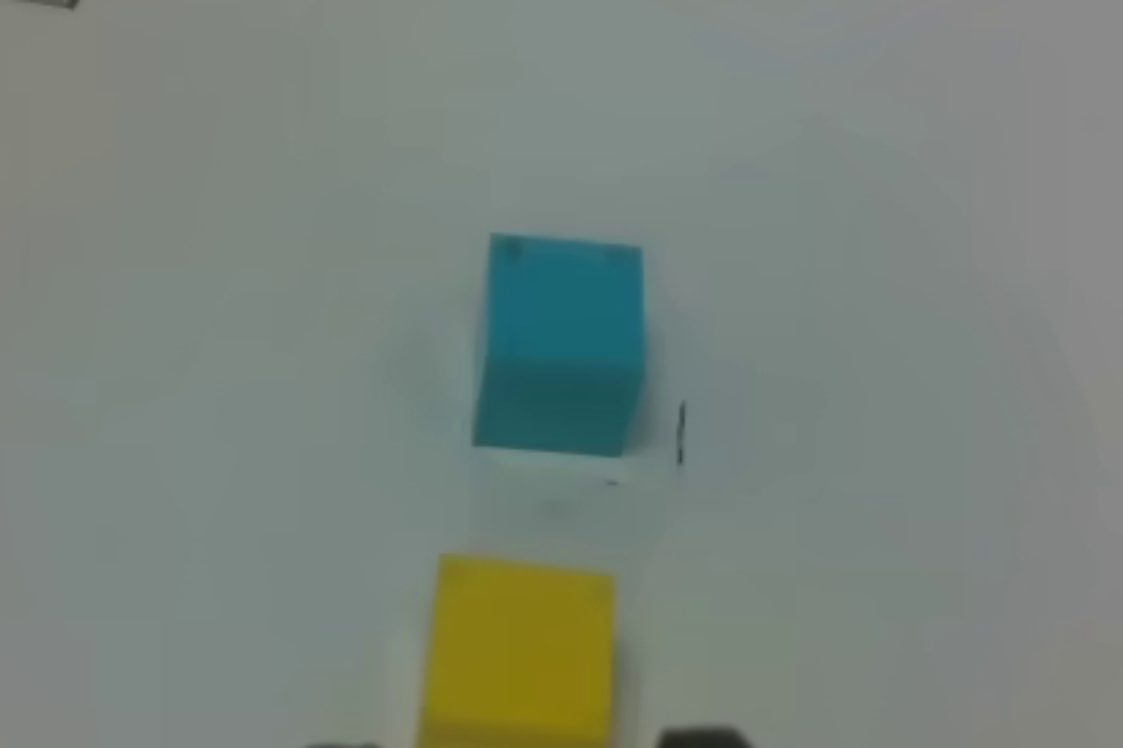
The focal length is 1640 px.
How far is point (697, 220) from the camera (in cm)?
49.1
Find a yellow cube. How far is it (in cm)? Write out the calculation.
Position in the image: (521, 653)
Endpoints: (428, 671), (611, 694)
Apparent size = √((611 − 428)² + (694 − 671)²) = 184 px
Real size ≈ 4.0 cm
Distance = focal length × real size / apparent size = 1640 × 4.0 / 184 = 35.7 cm
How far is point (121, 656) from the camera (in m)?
0.387
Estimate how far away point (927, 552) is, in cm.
42.1
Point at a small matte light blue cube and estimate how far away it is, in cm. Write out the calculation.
Position in the image: (565, 338)
Endpoints: (555, 449), (572, 241)
Apparent size = √((572 − 555)² + (449 − 241)²) = 209 px
Real size ≈ 5.4 cm
Distance = focal length × real size / apparent size = 1640 × 5.4 / 209 = 42.4 cm
